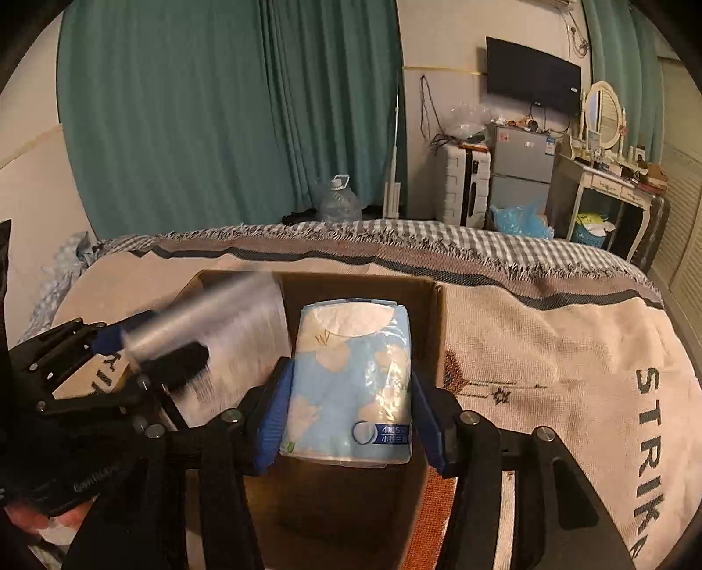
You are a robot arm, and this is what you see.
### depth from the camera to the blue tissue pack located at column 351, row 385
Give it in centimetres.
9.7cm from the camera.

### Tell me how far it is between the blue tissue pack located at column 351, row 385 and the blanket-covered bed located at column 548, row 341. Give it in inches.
approx 10.3in

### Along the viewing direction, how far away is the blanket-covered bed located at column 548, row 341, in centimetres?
23.8cm or so.

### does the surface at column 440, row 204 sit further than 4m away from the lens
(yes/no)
No

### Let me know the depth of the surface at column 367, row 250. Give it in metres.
It's 0.380m away.

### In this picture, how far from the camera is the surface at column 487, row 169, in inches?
About 49.2in.

